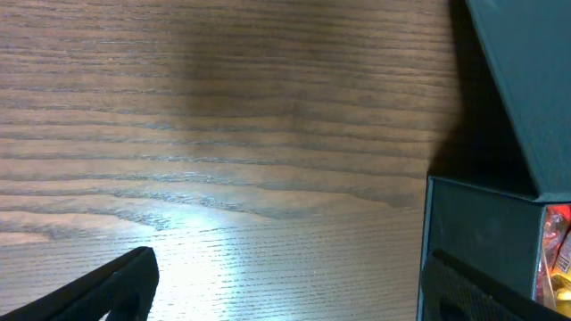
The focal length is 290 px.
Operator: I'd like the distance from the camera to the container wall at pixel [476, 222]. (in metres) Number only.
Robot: 0.173
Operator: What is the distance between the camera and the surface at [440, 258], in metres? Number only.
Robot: 0.086
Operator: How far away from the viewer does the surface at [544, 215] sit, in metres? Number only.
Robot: 0.136
